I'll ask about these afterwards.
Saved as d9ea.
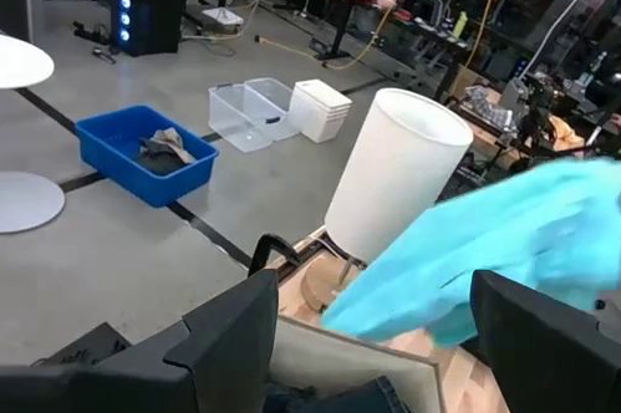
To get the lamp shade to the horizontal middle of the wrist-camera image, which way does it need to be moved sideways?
left

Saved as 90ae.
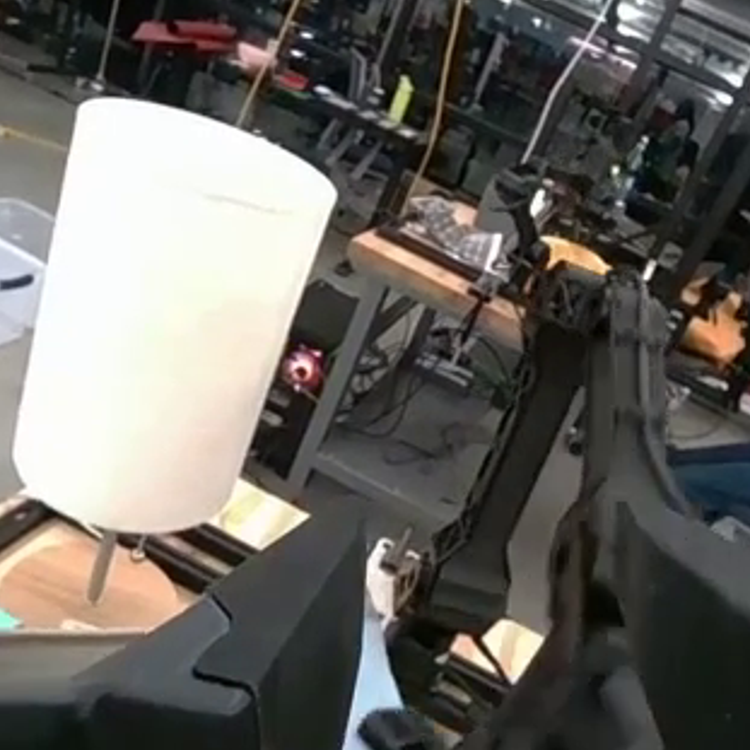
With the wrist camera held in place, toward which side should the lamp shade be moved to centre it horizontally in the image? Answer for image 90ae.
right

